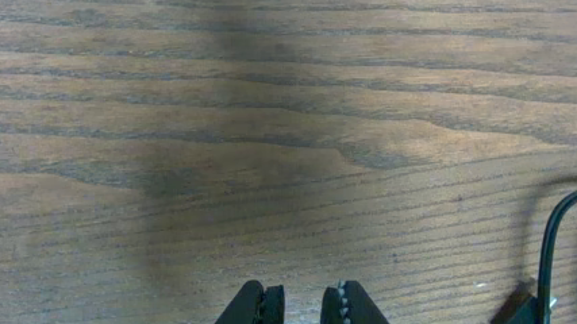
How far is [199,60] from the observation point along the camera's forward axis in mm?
181

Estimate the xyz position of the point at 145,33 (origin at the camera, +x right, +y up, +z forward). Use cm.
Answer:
(-5.9, 5.3, 18.1)

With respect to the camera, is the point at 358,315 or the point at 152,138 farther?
the point at 152,138

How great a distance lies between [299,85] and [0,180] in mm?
118

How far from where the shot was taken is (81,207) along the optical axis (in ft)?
0.535

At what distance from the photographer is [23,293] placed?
15.4 centimetres

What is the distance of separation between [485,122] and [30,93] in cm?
18.9

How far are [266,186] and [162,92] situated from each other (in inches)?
2.21

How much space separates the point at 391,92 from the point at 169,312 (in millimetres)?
125

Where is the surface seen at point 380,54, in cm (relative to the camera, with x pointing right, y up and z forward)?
(4.1, 4.8, 19.4)

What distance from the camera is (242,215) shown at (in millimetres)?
170

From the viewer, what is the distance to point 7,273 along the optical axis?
155 millimetres

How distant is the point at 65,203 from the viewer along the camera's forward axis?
0.533ft

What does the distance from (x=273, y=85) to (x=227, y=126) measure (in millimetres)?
26

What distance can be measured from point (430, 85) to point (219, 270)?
4.71 inches

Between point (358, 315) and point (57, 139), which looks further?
point (57, 139)

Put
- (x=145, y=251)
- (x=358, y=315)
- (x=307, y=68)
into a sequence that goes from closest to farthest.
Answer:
(x=358, y=315) < (x=145, y=251) < (x=307, y=68)

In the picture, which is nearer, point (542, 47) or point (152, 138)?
point (152, 138)

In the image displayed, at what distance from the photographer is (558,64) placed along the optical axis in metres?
0.206

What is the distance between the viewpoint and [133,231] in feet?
0.537

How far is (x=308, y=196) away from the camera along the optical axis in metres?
0.175

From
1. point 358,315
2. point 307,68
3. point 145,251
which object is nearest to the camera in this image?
point 358,315

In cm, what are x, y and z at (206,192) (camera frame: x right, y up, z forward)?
(-3.2, -1.2, 17.0)
